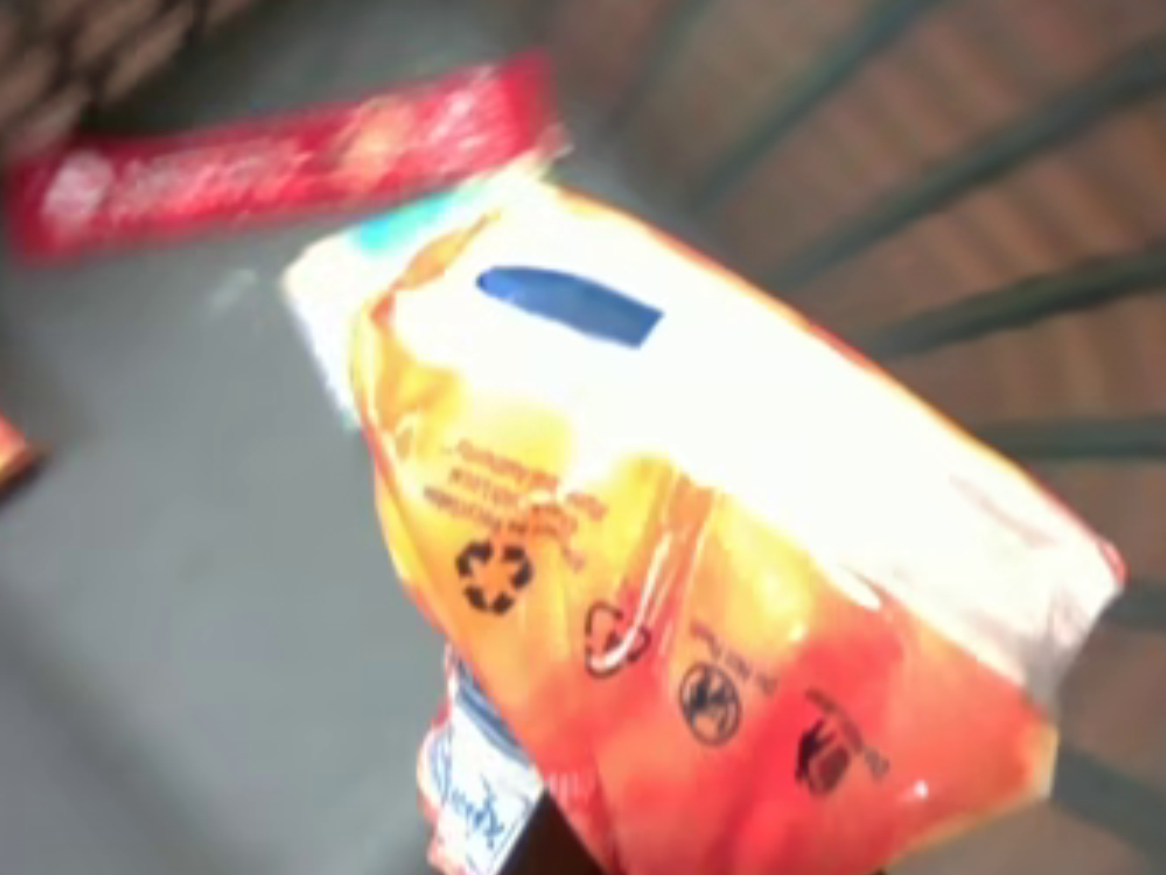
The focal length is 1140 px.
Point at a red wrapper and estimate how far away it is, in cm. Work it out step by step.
Position in the image: (117, 190)
Edges: (9, 215), (552, 110)
Size in the image = sqrt((552 - 9)^2 + (215 - 110)^2) = 553 px
Actual size ≈ 16.0 cm
Depth = focal length * actual size / size in the image = 1140 * 16.0 / 553 = 33.0 cm
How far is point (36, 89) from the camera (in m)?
0.297
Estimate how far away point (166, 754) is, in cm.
33.7
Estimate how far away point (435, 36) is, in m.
0.359
